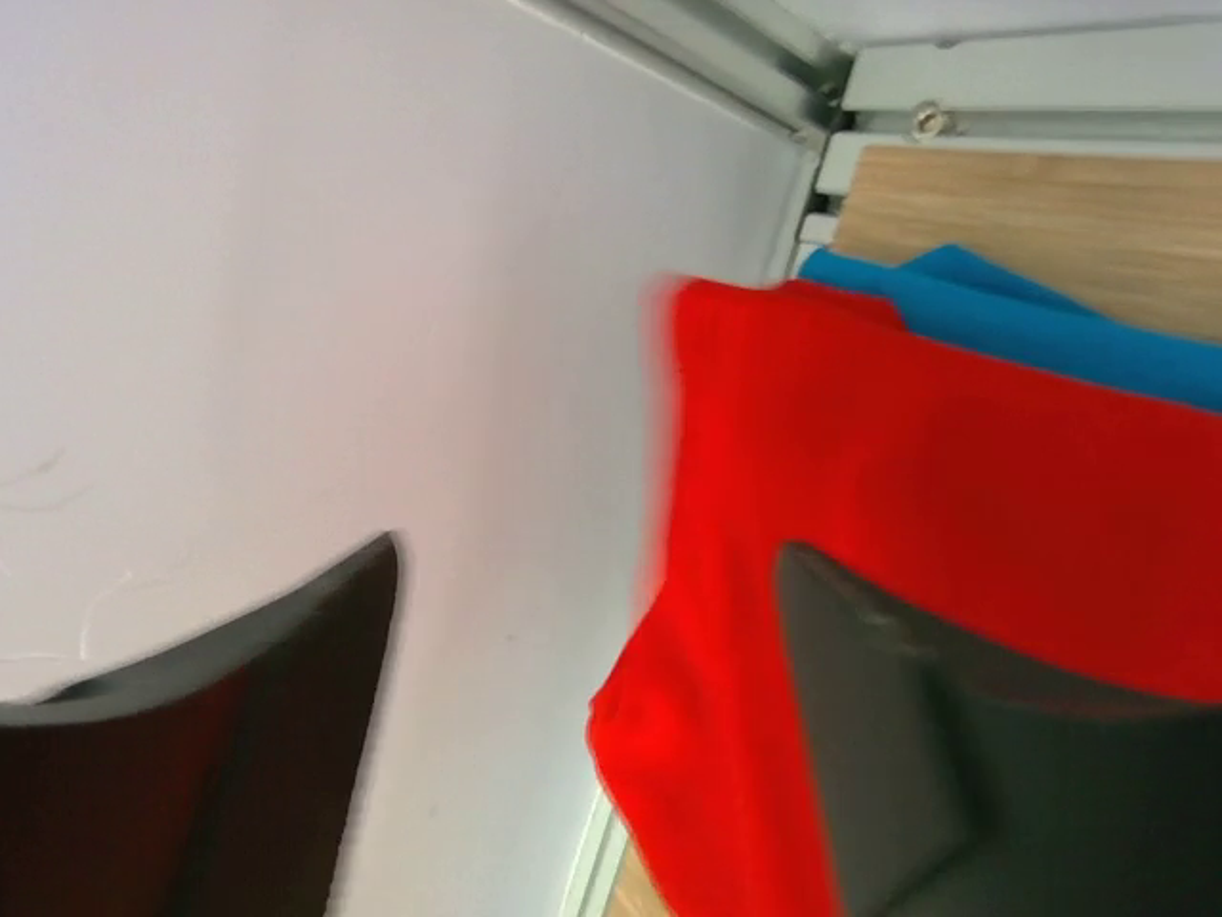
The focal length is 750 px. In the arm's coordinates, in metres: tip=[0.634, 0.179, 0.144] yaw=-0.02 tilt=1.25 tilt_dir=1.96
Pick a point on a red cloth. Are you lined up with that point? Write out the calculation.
Red cloth: pixel (1041, 507)
Spot straight below the gripper: (839, 564)
Gap right in the image ~ 0.051 m
Gap up in the image ~ 0.011 m
Image right, in the arm's axes = (cos(yaw), sin(yaw)) = (cos(-0.02), sin(-0.02)) = (1.000, -0.020)
Image up, in the arm's axes = (-sin(yaw), cos(yaw)) = (0.020, 1.000)
Move = gap right * image right + gap up * image up = 0.051 * (1.000, -0.020) + 0.011 * (0.020, 1.000) = (0.051, 0.010) m
Goal = tip + move = (0.634, 0.179) + (0.051, 0.010) = (0.685, 0.189) m
Distance to move = sqrt(0.051**2 + 0.010**2) = 0.052 m
Lined up (within 0.02 m)? 0.052 >= 0.02, so no
